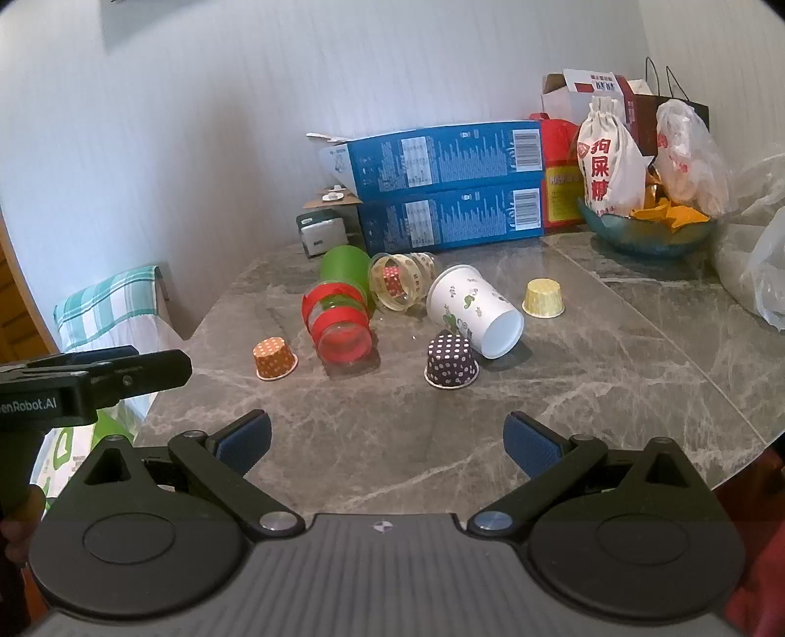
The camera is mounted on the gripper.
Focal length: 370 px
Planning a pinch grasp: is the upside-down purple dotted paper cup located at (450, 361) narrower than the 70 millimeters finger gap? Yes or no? Yes.
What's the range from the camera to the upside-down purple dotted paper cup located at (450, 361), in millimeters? 303 millimeters.
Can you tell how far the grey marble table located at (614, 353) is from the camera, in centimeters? 30.2 centimeters.
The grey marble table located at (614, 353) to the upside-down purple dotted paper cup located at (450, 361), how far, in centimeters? 16.2 centimeters.
